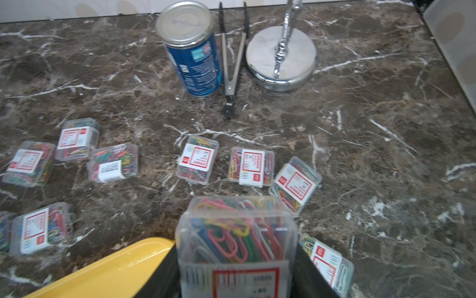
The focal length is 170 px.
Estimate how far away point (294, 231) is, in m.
0.068
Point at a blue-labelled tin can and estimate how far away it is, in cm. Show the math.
Location: (184, 24)
Edge pixels: (169, 59), (214, 38)
Span in pixels = √((214 - 169)² + (59 - 38)²) = 50 px
Real span ≈ 7.5 cm
Depth = focal length × real span / span in pixels = 170 × 7.5 / 50 = 25.5 cm
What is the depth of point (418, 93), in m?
0.313
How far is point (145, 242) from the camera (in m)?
0.192
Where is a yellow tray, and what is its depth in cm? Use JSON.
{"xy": [114, 276], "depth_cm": 23.7}
